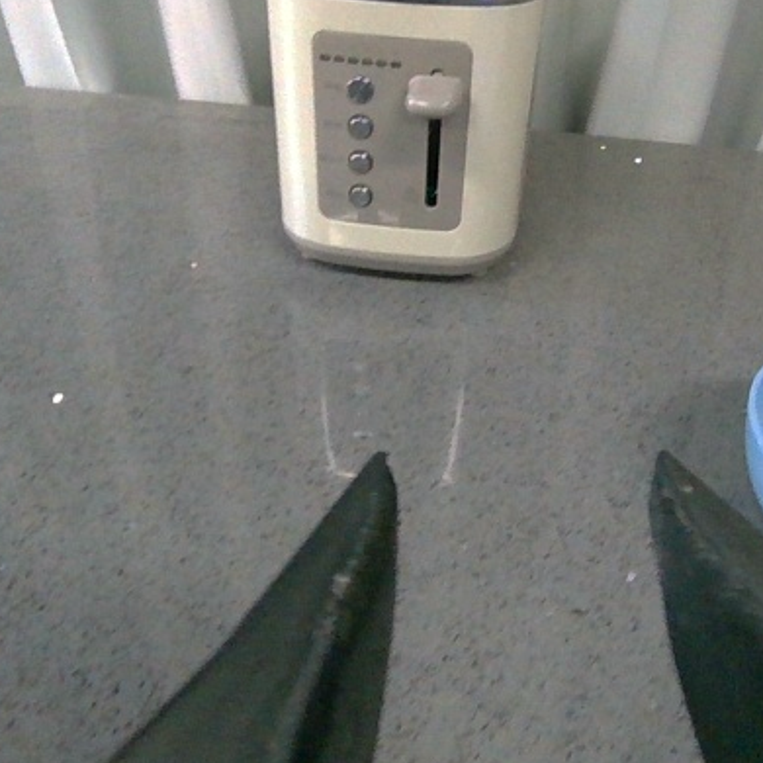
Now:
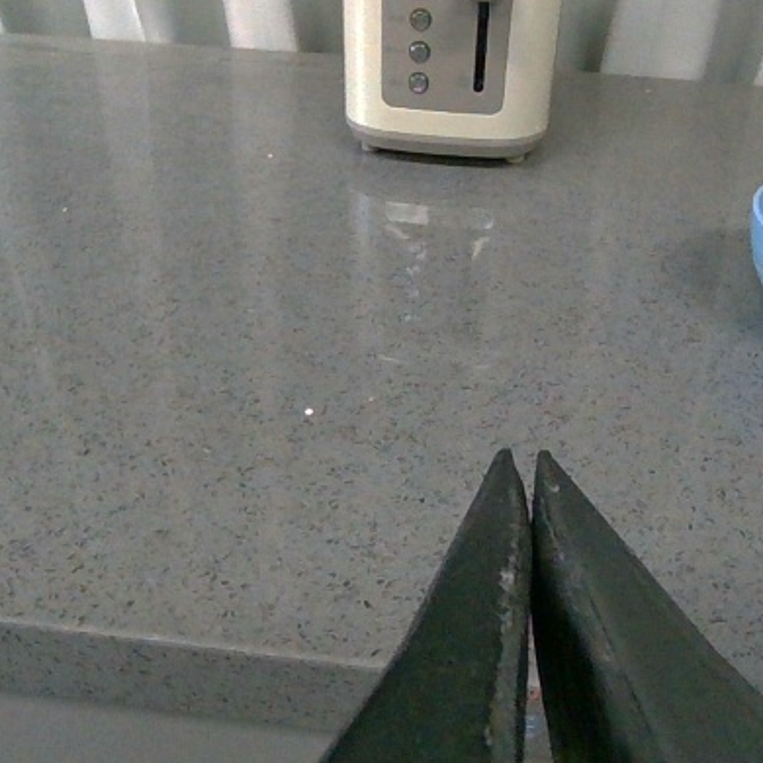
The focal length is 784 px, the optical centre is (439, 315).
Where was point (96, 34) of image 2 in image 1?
[27, 79]
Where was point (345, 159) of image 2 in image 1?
[280, 271]
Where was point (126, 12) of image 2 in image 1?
[57, 57]
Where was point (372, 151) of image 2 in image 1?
[311, 261]
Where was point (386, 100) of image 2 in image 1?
[323, 212]
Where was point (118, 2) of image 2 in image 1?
[48, 46]
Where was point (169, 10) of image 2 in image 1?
[107, 55]
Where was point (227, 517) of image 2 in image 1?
out of view
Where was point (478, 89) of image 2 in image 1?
[430, 203]
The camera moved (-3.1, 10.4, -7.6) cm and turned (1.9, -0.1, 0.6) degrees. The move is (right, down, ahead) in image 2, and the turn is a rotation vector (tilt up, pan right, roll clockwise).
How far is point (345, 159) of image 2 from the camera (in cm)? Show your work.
Same point in image 1: (280, 271)
Lens distortion: small
With the camera's turn undone = (280, 271) rotated by (-1.9, 0.1, -0.6) degrees = (281, 299)
Disparity in y = 299 - 159 = 140 px
Pixels from centre = 299 - 315 = -16 px
Depth = (focal length · move down - pixels from centre · move ahead) / disparity = (784 · 10.4 - (-16) · (-7.6)) / 140 = (8153.6 - 121.6) / 140 = 8032 / 140 = 57.4 cm
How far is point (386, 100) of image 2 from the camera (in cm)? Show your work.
Same point in image 1: (323, 212)
Lens distortion: small
With the camera's turn undone = (323, 212) rotated by (-1.9, 0.1, -0.6) degrees = (324, 240)
Disparity in y = 240 - 100 = 140 px
Pixels from centre = 240 - 315 = -75 px
Depth = (focal length · move down - pixels from centre · move ahead) / disparity = (784 · 10.4 - (-75) · (-7.6)) / 140 = (8153.6 - 570) / 140 = 7583.6 / 140 = 54.2 cm
